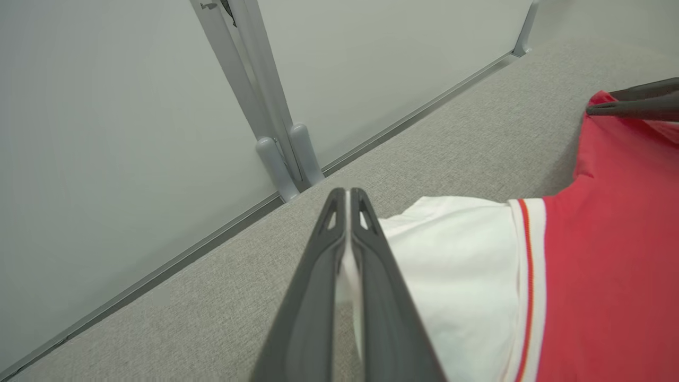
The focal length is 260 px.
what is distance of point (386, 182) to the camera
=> 26.9 cm
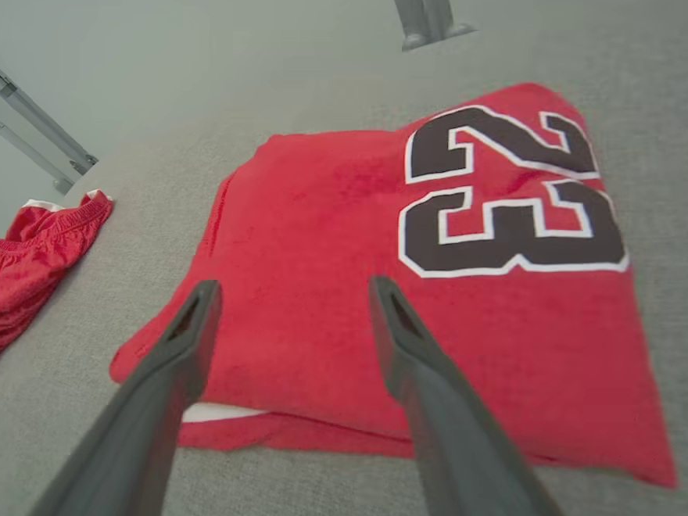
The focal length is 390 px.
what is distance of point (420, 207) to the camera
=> 17.5 cm
